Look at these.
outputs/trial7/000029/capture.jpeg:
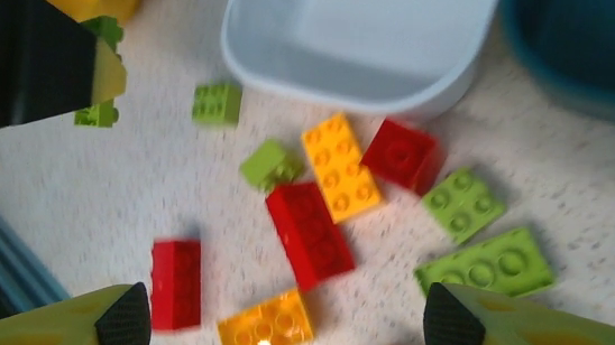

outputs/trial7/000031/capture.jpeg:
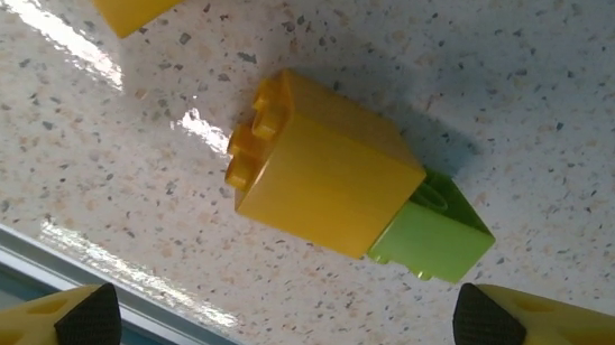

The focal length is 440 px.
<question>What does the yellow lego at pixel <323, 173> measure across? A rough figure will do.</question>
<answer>5cm wide.</answer>
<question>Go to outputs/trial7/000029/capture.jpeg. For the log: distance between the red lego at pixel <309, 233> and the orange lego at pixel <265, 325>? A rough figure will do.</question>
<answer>Best guess: 6cm.</answer>
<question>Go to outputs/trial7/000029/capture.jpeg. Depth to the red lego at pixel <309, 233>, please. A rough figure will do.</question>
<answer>Maybe 27cm.</answer>
